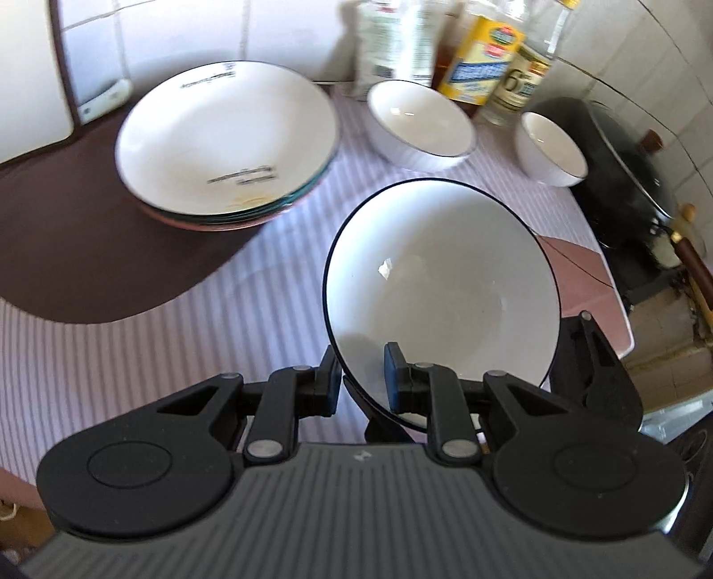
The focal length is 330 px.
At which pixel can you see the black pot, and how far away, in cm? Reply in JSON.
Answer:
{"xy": [633, 178], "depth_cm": 34.0}

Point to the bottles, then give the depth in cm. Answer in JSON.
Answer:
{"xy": [485, 67], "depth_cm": 33.2}

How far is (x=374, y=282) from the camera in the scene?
17.7cm

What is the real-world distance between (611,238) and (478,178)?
29.9 cm

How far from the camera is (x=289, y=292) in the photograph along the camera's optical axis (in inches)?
10.17

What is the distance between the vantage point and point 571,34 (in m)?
0.339

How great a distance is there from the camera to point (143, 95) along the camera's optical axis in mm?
297

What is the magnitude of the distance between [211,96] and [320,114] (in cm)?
12.2

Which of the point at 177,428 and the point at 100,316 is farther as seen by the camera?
the point at 100,316

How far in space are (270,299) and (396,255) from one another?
11.7 centimetres

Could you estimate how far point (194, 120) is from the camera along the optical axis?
0.278 metres

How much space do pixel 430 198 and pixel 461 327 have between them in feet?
0.254

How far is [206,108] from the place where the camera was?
0.283 meters

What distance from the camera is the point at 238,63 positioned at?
28.4 centimetres

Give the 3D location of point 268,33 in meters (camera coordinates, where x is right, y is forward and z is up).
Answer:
(-0.105, 0.299, 0.280)

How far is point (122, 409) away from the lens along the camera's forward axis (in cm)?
18.7

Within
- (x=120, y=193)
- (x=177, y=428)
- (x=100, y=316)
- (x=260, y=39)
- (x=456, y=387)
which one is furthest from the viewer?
(x=260, y=39)

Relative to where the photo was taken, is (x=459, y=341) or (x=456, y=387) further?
(x=459, y=341)

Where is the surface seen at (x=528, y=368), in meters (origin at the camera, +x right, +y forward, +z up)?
(0.092, 0.160, -0.050)
